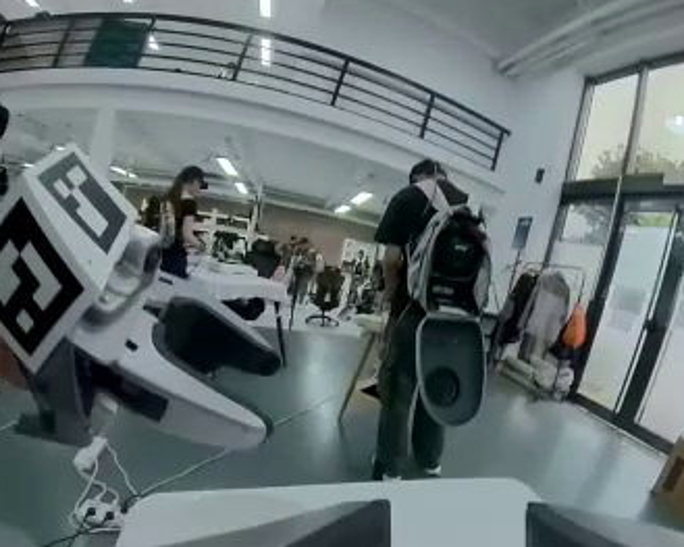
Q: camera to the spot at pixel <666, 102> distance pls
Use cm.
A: Depth: 221 cm.
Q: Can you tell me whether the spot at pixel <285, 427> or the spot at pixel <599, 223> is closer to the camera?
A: the spot at pixel <285, 427>
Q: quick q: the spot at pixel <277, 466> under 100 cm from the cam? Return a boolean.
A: False
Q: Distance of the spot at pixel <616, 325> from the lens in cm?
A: Around 238 cm.
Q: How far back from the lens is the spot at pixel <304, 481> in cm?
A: Its depth is about 136 cm.
